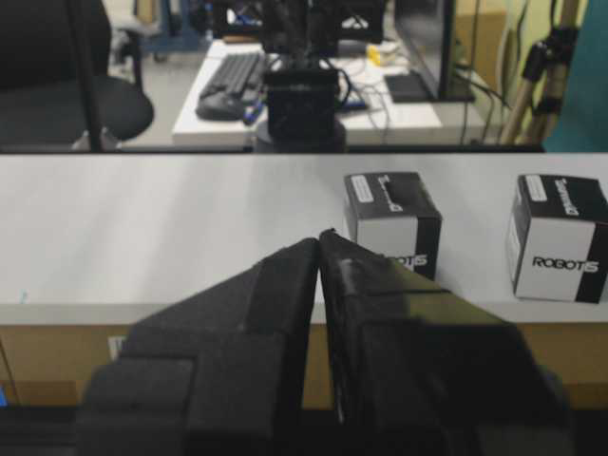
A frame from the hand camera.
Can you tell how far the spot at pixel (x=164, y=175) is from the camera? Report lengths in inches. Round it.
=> It's about 20 in away.
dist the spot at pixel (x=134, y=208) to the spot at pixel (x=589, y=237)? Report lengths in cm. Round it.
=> It comes to 31 cm.
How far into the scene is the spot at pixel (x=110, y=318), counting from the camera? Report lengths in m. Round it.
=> It's roughly 0.37 m from the lens.
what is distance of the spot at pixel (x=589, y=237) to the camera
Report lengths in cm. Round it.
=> The camera is 33 cm from the spot at pixel (x=589, y=237).
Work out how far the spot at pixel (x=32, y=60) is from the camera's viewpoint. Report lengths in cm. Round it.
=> The camera is 146 cm from the spot at pixel (x=32, y=60).
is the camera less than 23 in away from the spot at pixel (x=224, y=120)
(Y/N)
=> N.
